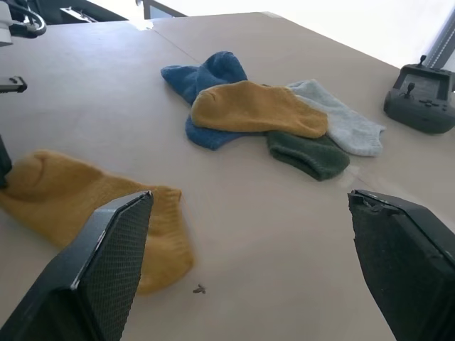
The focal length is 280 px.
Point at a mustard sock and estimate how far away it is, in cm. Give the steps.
Position in the image: (242, 106)
Edges: (194, 102), (324, 113)
Size in the image = sqrt((324 - 194)^2 + (113 - 102)^2) = 130 px
Real size: about 16.6 cm
Depth = focal length * real size / size in the image = 280 * 16.6 / 130 = 35.8 cm
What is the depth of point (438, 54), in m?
0.652
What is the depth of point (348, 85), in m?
0.484
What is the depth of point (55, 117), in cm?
32.0
